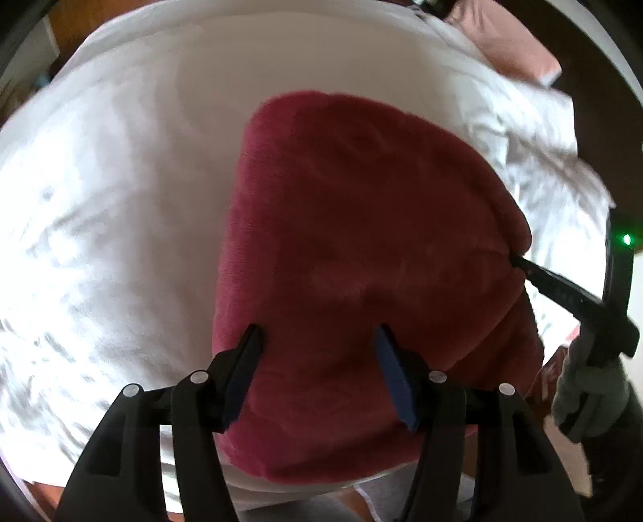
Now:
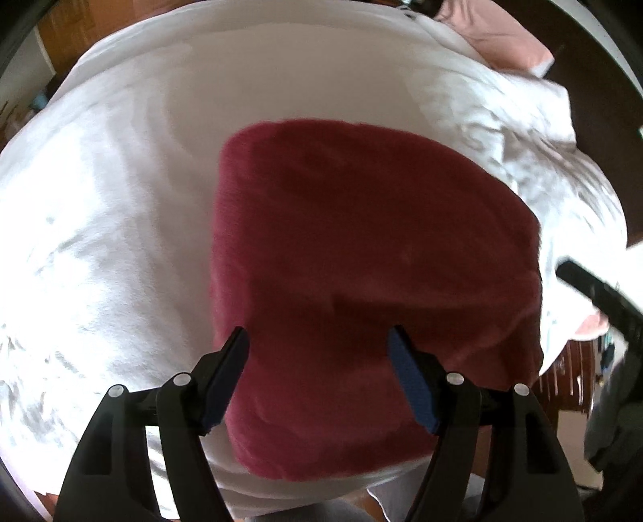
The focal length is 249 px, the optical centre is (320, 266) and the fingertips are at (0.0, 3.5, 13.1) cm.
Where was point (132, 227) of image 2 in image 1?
[133, 204]
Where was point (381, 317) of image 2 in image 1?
[389, 316]
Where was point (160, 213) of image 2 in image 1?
[164, 191]
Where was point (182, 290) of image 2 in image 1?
[183, 271]
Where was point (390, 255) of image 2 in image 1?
[404, 248]
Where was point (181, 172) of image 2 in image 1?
[188, 151]
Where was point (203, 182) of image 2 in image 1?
[211, 161]
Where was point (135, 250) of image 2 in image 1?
[135, 228]
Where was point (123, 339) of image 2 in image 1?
[117, 320]
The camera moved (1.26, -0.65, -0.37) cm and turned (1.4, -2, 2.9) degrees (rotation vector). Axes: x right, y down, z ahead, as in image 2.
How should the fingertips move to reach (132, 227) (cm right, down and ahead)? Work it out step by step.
Match in image 1: (133, 204)
Lens distortion: large, but it has little effect on this depth
With the camera's turn undone = (133, 204) rotated by (-1.4, 2, -2.9) degrees = (145, 221)
Shift in x = 145 − 132 = 13 px
Pixels from centre = 145 − 320 = -175 px
Depth = (focal length × move right − pixels from centre × move ahead) ÷ shift = (249 × 1.26 − (-175) × (-0.37)) ÷ 13 = (313.74 − 64.75) ÷ 13 = 248.99 ÷ 13 = 19.2 cm
Right of the camera ≈ -18.6 cm
Down from the camera ≈ -3.9 cm
Offset = (right, down, depth) − fingertips = (-18.6, -3.9, 19.2) − (0.0, 3.5, 13.1) = (-18.6, -7.4, 6.1) cm
Between the fingers? no
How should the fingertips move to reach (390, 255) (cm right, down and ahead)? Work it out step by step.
Match in image 1: (404, 248)
Lens distortion: too large to triangulate
Estimated depth ≈ 13.6 cm
Right of the camera = (x − centre x) × depth ÷ focal length = (390 − 320) × 13.6 ÷ 249 = 3.8 cm
Down from the camera = (y − centre y) × depth ÷ focal length = (255 − 266) × 13.6 ÷ 249 = -0.6 cm
Offset = (right, down, depth) − fingertips = (3.8, -0.6, 13.6) − (0.0, 3.5, 13.1) = (3.8, -4.1, 0.5) cm
Between the fingers? no
